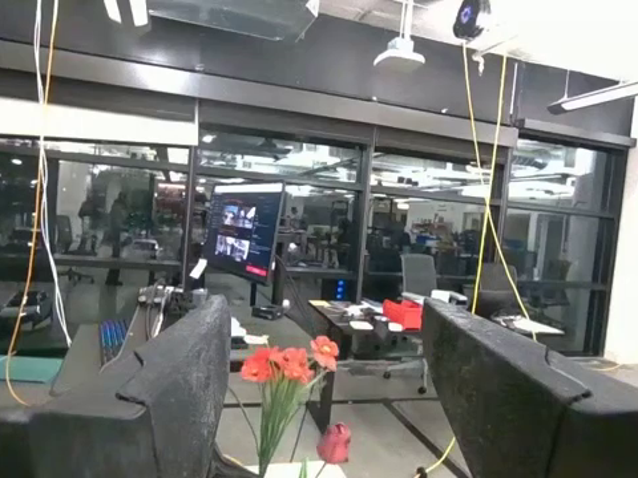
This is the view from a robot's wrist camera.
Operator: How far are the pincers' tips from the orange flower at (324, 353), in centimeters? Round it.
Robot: around 42 cm
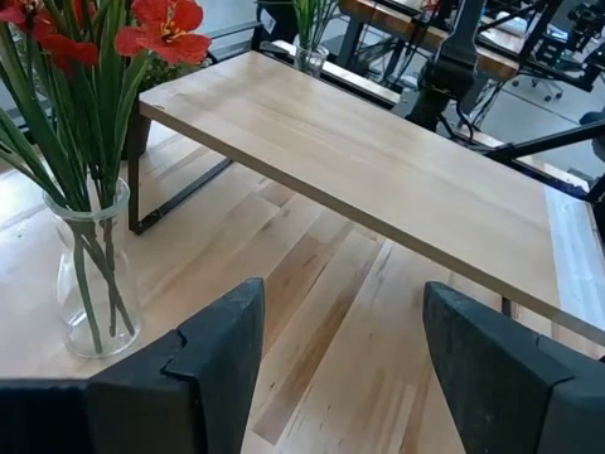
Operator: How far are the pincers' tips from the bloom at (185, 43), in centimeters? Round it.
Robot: around 13 cm
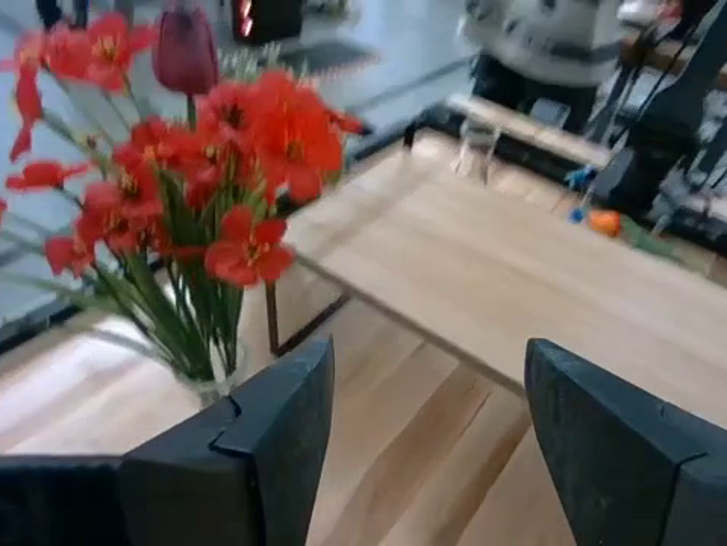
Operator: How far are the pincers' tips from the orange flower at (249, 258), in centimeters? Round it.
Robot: around 12 cm
